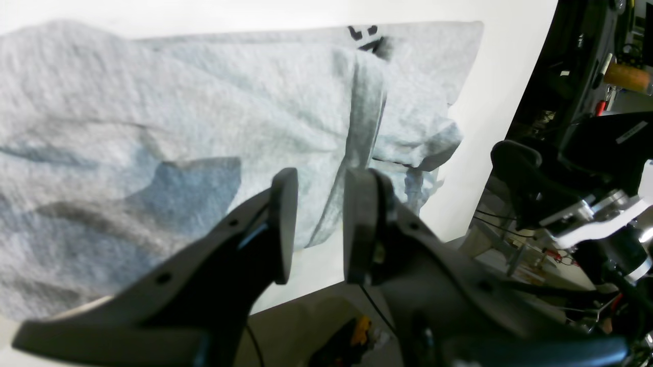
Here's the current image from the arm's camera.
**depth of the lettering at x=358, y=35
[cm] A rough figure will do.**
Depth: 25 centimetres.

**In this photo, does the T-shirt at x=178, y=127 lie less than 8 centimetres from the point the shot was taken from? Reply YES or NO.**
NO

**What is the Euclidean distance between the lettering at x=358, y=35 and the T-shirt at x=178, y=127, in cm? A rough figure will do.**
Estimated: 17 centimetres.

